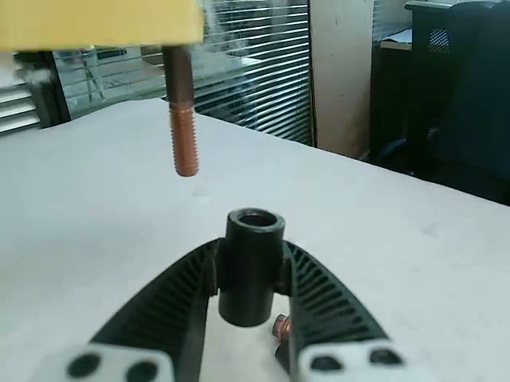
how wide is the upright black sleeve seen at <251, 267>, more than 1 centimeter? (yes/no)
Yes.

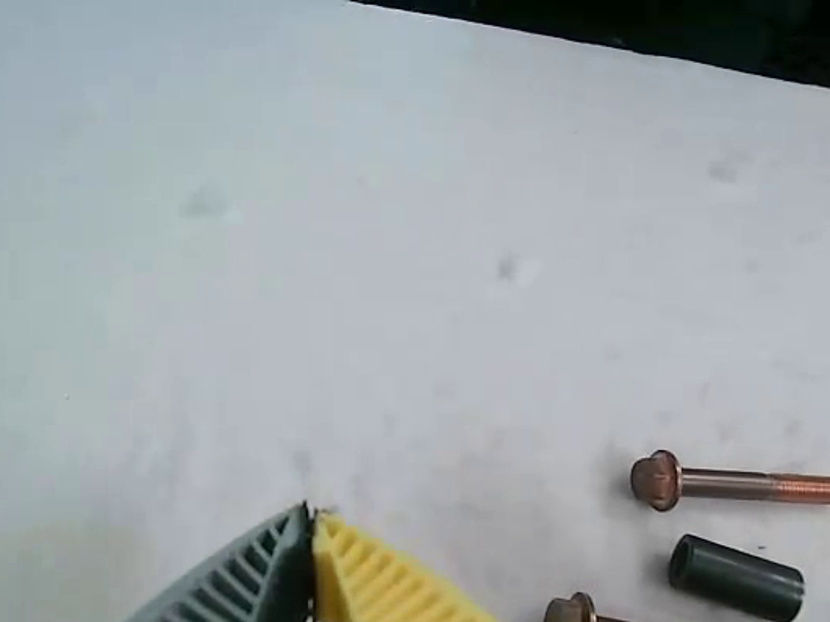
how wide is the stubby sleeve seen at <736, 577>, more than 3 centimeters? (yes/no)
No.

